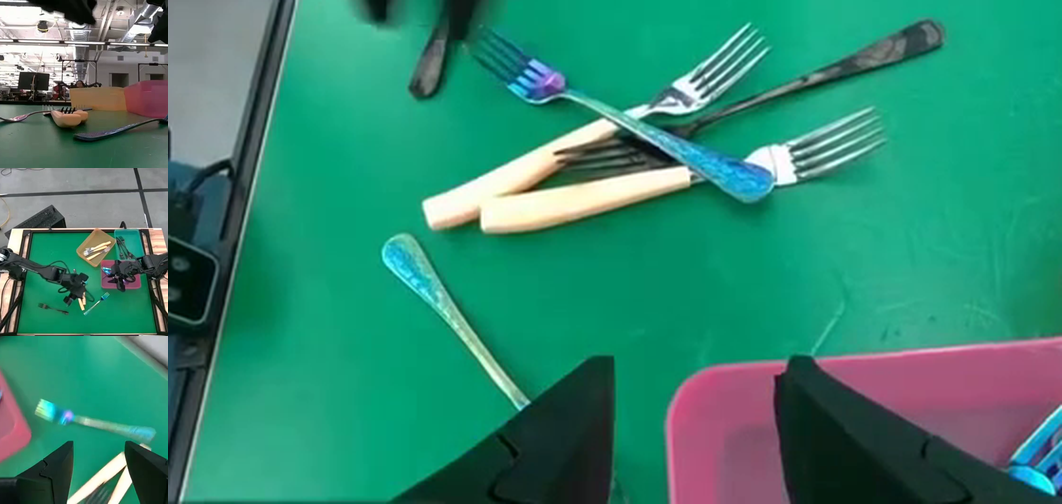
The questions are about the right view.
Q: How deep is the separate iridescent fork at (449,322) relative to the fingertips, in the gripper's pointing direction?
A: Looks like 19 centimetres.
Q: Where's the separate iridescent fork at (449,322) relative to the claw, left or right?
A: The separate iridescent fork at (449,322)? left.
